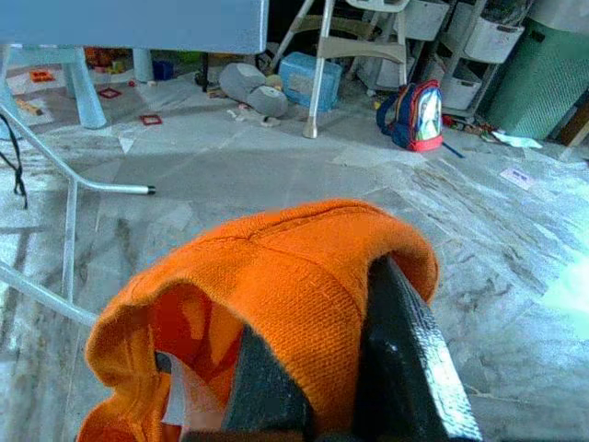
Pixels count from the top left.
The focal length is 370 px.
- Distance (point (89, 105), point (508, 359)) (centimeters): 156.6
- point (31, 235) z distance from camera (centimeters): 99.0
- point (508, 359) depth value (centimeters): 98.4
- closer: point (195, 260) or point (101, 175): point (195, 260)
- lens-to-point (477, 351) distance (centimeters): 98.5
